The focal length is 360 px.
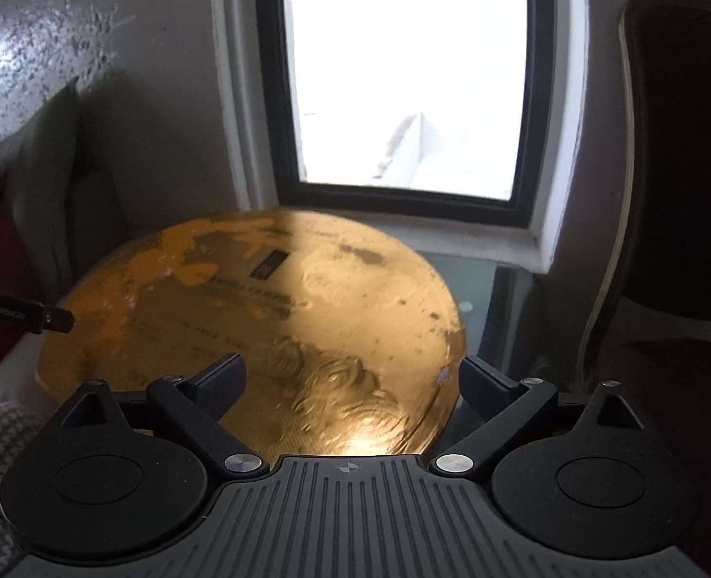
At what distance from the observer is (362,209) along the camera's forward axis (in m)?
0.71

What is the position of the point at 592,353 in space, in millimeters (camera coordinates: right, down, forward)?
(365, 99, 461)

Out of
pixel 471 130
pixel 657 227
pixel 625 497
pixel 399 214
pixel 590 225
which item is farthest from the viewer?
pixel 399 214

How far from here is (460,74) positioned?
51.1 cm

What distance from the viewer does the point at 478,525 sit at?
0.04m

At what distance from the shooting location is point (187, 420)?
72 millimetres

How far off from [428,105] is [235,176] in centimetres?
36.1

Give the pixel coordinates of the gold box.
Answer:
(268, 320)

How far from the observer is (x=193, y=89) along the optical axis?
1.678ft

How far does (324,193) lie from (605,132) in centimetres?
51.9

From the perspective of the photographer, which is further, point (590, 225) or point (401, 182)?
point (401, 182)

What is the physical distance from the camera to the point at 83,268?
594mm

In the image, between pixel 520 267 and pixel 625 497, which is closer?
pixel 625 497

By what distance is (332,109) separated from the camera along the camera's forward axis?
1.998 feet

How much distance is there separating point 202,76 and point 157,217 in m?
0.34

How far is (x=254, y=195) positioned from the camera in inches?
24.88

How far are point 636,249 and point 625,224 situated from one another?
0.04 metres

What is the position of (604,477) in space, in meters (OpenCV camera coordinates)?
(0.046, 0.035, 0.048)
